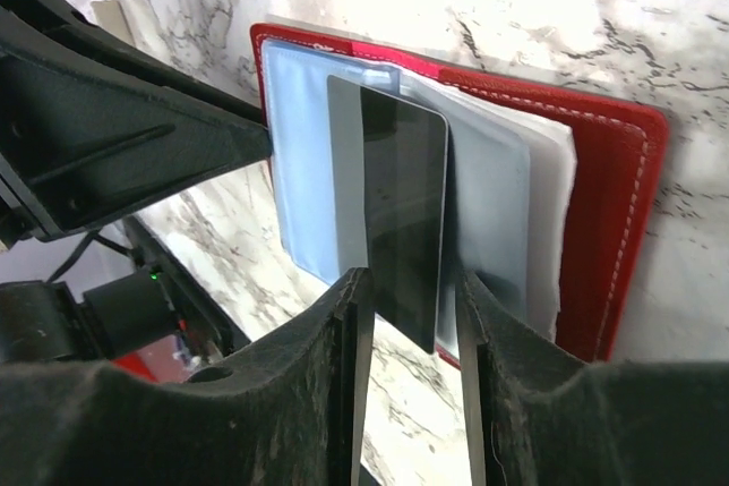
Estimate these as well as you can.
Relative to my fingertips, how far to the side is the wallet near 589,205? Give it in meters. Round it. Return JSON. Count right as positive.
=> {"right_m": 0.04}
